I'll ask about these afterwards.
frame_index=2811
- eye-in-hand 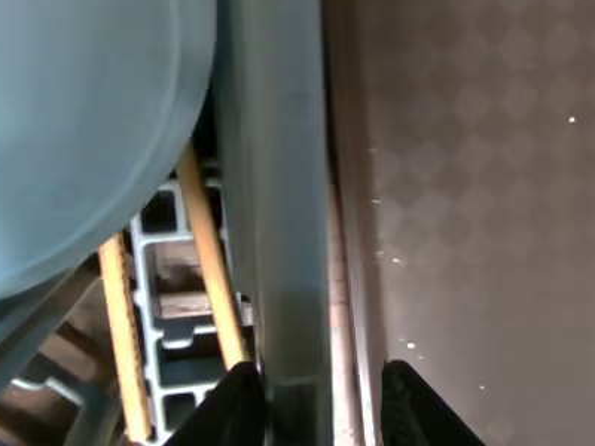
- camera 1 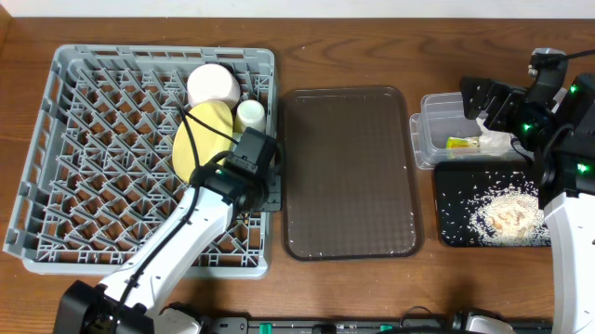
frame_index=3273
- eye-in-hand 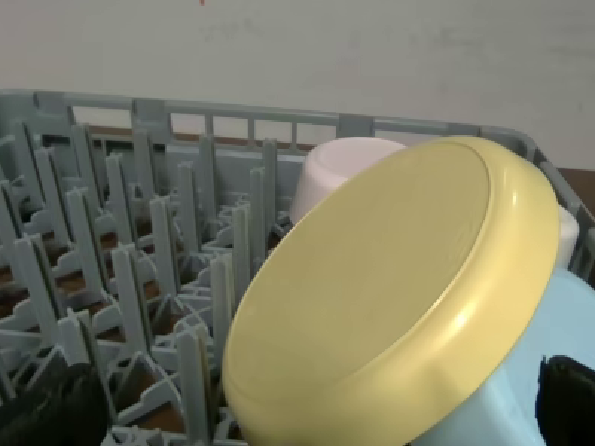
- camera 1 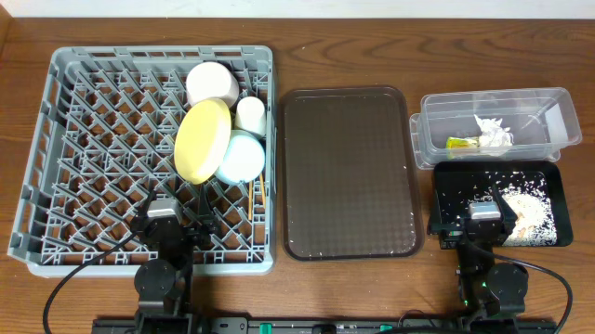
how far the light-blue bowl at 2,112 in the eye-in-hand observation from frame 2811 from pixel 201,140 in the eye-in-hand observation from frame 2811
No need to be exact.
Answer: 6 centimeters
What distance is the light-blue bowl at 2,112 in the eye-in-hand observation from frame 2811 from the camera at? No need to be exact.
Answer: 7 centimeters
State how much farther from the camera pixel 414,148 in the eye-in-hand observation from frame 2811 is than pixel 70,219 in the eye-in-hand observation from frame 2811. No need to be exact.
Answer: 8 centimeters
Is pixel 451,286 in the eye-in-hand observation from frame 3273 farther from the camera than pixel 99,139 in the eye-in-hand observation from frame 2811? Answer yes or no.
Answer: Yes
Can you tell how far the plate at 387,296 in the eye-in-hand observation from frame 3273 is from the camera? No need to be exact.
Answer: 18 centimeters
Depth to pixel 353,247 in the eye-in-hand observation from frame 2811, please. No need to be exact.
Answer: 17 centimeters
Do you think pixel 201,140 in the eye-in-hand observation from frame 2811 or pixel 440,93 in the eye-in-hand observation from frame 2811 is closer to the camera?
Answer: Pixel 201,140 in the eye-in-hand observation from frame 2811
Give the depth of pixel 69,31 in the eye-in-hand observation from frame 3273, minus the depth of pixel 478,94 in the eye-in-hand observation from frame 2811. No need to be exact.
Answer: 42 centimeters
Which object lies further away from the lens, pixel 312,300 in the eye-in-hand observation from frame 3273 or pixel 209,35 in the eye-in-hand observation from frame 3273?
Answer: Pixel 209,35 in the eye-in-hand observation from frame 3273
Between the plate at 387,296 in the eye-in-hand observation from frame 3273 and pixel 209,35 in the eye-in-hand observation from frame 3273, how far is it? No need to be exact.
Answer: 48 centimeters
